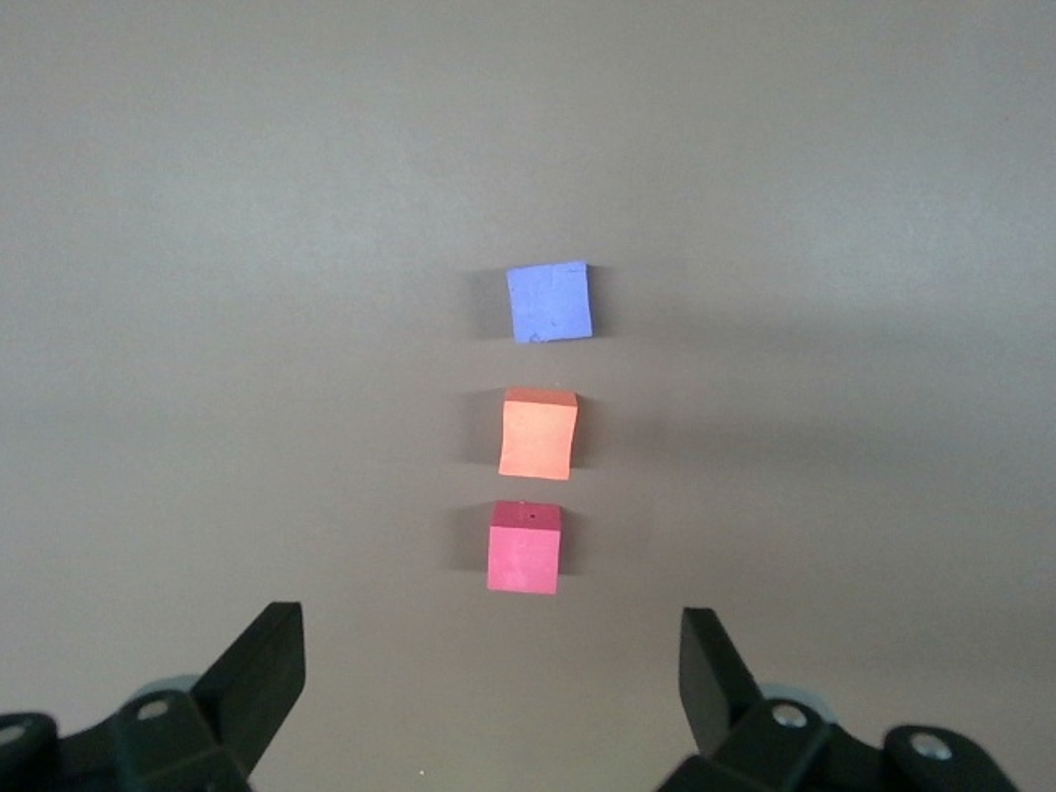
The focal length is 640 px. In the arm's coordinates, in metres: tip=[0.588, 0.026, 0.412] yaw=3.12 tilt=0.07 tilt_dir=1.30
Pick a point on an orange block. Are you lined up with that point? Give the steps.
Orange block: at (537, 416)
Spot straight below the gripper: (528, 408)
Error right in the image ≈ 0.007 m
Error up in the image ≈ -0.006 m
Image right, in the arm's axes = (cos(yaw), sin(yaw)) = (cos(3.12), sin(3.12)) = (-1.000, 0.022)
Image up, in the arm's axes = (-sin(yaw), cos(yaw)) = (-0.022, -1.000)
Move = error right * image right + error up * image up = 0.007 * (-1.000, 0.022) + (-0.006) * (-0.022, -1.000) = (-0.007, 0.006) m
Goal = tip + move = (0.588, 0.026) + (-0.007, 0.006) = (0.581, 0.032) m
Length of the move = sqrt((-0.007)^2 + 0.006^2) = 0.009 m
Lined up (within 0.02 m)? 0.009 < 0.02, so yes
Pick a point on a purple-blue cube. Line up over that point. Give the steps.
Purple-blue cube: at (548, 292)
Spot straight below the gripper: (528, 408)
Error right in the image ≈ 0.018 m
Error up in the image ≈ 0.092 m
Image right, in the arm's axes = (cos(yaw), sin(yaw)) = (cos(3.12), sin(3.12)) = (-1.000, 0.022)
Image up, in the arm's axes = (-sin(yaw), cos(yaw)) = (-0.022, -1.000)
Move = error right * image right + error up * image up = 0.018 * (-1.000, 0.022) + 0.092 * (-0.022, -1.000) = (-0.020, -0.092) m
Goal = tip + move = (0.588, 0.026) + (-0.020, -0.092) = (0.568, -0.066) m
Length of the move = sqrt((-0.020)^2 + (-0.092)^2) = 0.094 m
Lined up to begin with (within 0.02 m)? 0.094 >= 0.02, so no
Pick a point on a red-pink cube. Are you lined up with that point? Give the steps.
Red-pink cube: at (525, 528)
Spot straight below the gripper: (528, 408)
Error right in the image ≈ -0.005 m
Error up in the image ≈ -0.104 m
Image right, in the arm's axes = (cos(yaw), sin(yaw)) = (cos(3.12), sin(3.12)) = (-1.000, 0.022)
Image up, in the arm's axes = (-sin(yaw), cos(yaw)) = (-0.022, -1.000)
Move = error right * image right + error up * image up = -0.005 * (-1.000, 0.022) + (-0.104) * (-0.022, -1.000) = (0.007, 0.104) m
Goal = tip + move = (0.588, 0.026) + (0.007, 0.104) = (0.595, 0.130) m
Length of the move = sqrt(0.007^2 + 0.104^2) = 0.104 m
Lined up (within 0.02 m)? 0.104 >= 0.02, so no
